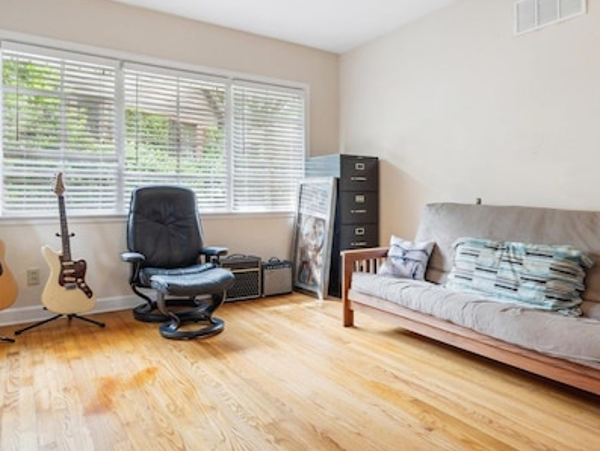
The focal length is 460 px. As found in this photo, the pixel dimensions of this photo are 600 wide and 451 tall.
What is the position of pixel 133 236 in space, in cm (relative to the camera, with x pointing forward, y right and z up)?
(370, -125, -8)

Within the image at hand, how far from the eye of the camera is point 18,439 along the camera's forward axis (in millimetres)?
2018

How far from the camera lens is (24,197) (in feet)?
12.3

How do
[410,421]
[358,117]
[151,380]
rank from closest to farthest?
[410,421], [151,380], [358,117]

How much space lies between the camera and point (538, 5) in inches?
115

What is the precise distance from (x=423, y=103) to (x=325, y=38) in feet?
4.36

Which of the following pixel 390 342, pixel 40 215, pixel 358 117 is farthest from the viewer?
pixel 358 117

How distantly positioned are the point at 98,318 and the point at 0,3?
2459mm

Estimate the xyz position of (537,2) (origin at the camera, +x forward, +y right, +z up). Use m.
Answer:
(2.94, 1.64, 1.54)

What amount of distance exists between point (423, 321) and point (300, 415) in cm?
104

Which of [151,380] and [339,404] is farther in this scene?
[151,380]

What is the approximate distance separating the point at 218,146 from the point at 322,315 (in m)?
1.92

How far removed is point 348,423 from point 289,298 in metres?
2.43

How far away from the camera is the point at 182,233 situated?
3850 mm

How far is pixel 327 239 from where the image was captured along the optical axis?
169 inches

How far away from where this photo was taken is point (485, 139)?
11.0 ft

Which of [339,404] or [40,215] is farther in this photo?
[40,215]

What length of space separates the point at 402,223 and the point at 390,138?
2.74ft

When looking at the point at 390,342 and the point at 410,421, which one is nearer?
the point at 410,421

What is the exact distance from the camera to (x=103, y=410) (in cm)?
224

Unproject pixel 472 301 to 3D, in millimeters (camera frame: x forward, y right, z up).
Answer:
(2453, 954, -420)

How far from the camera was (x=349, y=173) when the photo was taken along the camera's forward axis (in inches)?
169

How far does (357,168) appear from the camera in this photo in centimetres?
433
